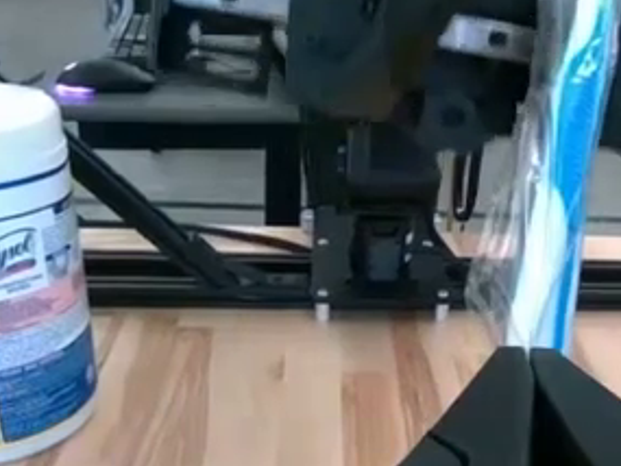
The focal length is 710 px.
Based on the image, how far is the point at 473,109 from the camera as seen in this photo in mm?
228

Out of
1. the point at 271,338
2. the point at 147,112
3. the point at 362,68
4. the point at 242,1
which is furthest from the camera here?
the point at 147,112

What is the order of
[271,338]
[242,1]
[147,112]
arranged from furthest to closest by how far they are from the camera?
[147,112] → [271,338] → [242,1]

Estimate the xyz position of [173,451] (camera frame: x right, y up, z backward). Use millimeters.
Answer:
(-86, -143, -485)

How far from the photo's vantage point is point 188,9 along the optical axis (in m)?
0.23

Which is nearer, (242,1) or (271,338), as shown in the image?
(242,1)

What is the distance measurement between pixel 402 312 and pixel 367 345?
0.07 metres

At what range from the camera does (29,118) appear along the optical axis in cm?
42.6

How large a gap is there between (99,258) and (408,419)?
34.1cm

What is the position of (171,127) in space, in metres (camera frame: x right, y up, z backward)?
(-0.180, 0.142, -1.023)

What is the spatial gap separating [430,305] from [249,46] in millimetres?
442

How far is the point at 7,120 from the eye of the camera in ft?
1.37

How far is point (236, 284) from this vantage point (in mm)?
653

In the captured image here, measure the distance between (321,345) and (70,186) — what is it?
0.24 m

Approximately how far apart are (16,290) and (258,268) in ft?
0.91

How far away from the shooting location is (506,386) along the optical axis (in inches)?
3.36

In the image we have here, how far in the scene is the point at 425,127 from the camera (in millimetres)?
234

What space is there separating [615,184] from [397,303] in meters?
3.40

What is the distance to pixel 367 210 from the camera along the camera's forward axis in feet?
2.08

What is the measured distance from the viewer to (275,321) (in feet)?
2.09

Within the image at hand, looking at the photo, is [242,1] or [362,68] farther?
[242,1]

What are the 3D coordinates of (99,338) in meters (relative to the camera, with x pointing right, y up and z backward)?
(-0.164, -0.085, -0.612)

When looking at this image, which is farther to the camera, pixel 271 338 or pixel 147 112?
pixel 147 112
